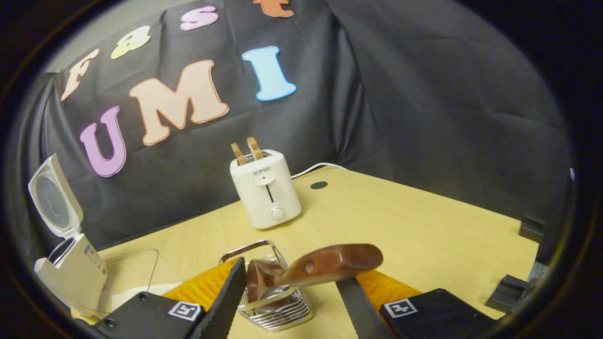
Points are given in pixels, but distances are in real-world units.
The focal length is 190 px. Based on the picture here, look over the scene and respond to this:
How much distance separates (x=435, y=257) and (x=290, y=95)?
732 mm

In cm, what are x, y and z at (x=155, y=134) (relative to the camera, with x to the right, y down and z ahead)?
(-53.7, -16.4, 53.2)

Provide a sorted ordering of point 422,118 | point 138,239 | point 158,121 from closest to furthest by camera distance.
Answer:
1. point 138,239
2. point 158,121
3. point 422,118

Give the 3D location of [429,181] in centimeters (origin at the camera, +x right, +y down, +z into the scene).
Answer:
(57.6, 4.8, 69.3)

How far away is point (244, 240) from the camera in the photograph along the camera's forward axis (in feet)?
1.184

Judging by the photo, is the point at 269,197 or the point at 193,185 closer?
the point at 269,197

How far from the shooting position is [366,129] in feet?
2.628

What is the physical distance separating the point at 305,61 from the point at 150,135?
0.719m

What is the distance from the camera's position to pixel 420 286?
0.504ft

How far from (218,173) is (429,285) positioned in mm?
714

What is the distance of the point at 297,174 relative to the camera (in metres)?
0.678

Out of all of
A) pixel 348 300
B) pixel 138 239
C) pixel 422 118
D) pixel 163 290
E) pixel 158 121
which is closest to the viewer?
pixel 348 300

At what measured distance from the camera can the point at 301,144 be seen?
0.717 metres

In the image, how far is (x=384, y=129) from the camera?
2.613 ft

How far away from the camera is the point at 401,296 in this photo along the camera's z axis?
69 mm

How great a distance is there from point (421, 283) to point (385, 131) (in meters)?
0.770

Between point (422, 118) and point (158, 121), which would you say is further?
point (422, 118)

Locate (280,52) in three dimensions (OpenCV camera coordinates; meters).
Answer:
(-0.083, -0.587, 0.669)

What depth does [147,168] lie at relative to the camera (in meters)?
0.536

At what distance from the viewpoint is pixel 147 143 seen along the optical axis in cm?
52.2

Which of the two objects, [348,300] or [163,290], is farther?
[163,290]

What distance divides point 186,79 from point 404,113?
0.909m

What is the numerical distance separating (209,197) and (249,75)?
574 millimetres
